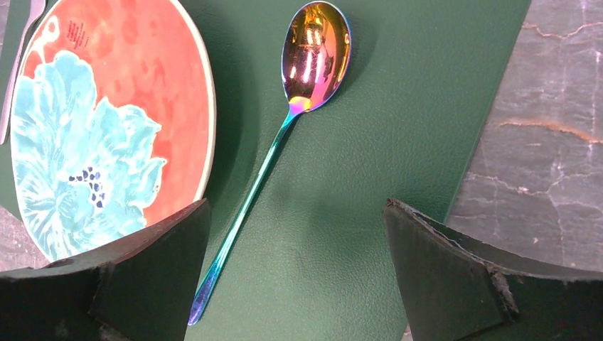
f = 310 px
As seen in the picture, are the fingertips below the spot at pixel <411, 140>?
yes

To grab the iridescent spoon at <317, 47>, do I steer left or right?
right

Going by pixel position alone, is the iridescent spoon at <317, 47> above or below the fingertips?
above

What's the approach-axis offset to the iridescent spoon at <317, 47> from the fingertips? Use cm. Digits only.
6.1

